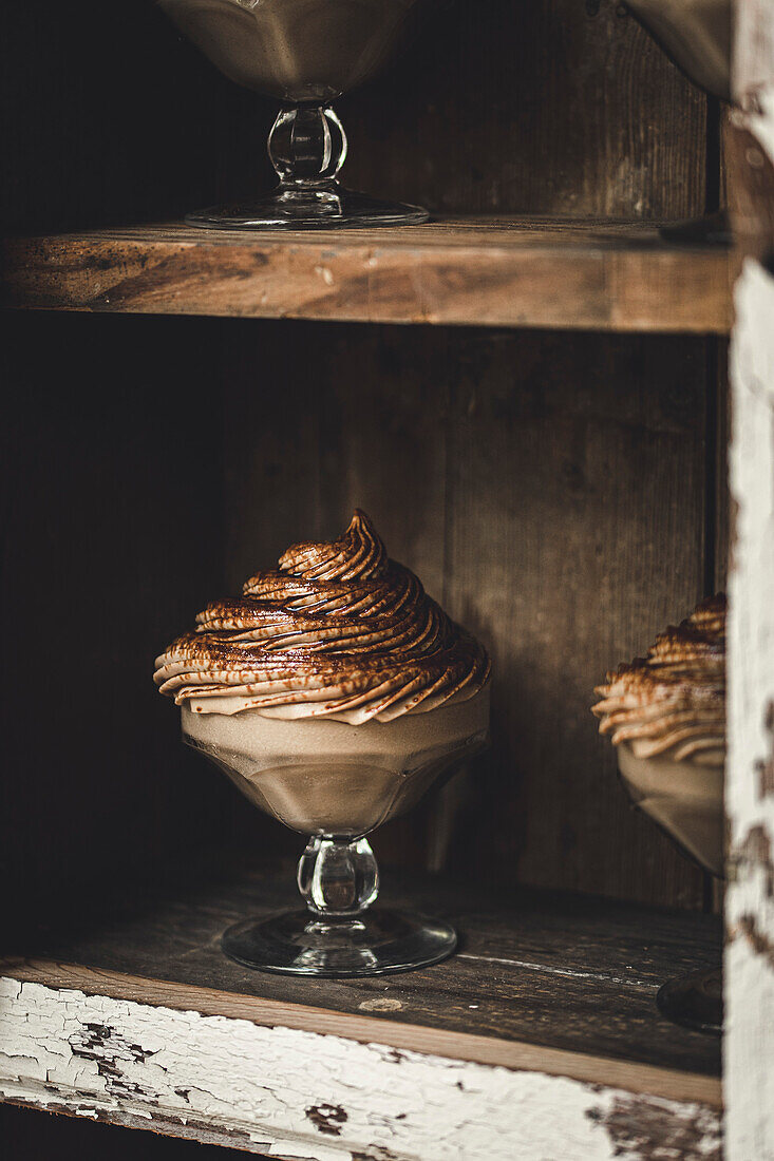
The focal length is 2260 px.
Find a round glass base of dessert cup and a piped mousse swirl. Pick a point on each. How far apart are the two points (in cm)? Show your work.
Round glass base of dessert cup: at (309, 211), depth ≈ 70.6 cm
Piped mousse swirl: at (326, 640), depth ≈ 69.1 cm
Offset in the image plane ≈ 13.4 cm
Depth offset = 70.6 - 69.1 = 1.5 cm
Straight-line distance = sqrt(offset in the image plane^2 + depth offset^2) = sqrt(13.4^2 + 1.5^2) = 13.5 cm
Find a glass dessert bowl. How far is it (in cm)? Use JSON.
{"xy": [334, 735], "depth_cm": 68.0}
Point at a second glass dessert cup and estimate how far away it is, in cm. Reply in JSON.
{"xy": [337, 826], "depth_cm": 71.0}
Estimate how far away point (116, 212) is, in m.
0.749
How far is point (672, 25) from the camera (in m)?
0.647
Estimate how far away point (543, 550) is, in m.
0.778
